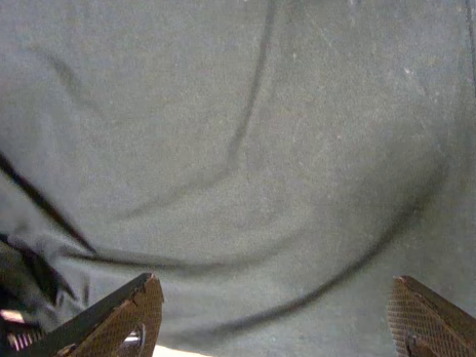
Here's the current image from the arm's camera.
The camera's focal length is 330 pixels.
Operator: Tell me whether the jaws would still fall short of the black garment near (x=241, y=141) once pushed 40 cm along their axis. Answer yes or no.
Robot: no
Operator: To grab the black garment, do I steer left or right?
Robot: left
